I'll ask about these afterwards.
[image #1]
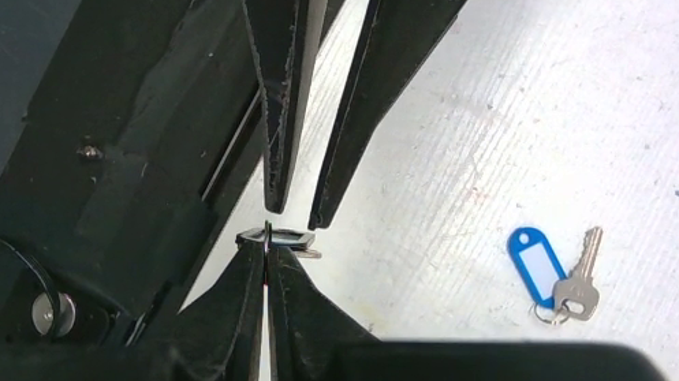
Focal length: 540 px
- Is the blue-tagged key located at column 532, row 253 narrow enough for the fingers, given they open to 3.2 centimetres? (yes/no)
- Yes.
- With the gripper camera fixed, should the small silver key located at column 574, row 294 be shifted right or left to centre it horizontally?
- Left.
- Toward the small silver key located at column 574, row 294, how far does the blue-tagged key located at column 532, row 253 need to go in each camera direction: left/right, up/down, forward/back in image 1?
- 2.2 centimetres to the right, 2.3 centimetres down and 0.5 centimetres back.
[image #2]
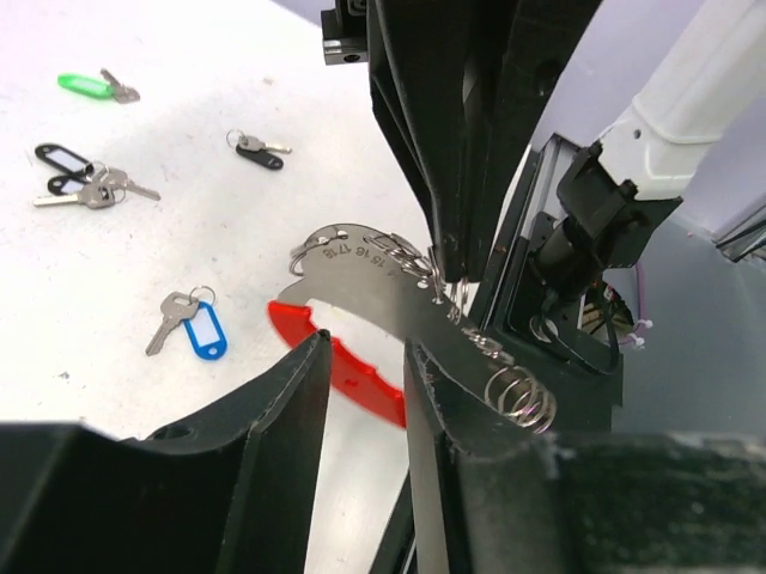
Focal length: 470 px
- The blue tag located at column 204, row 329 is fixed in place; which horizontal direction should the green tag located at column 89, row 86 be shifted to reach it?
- Right.
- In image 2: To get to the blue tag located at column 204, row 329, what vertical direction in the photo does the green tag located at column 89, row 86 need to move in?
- Down.
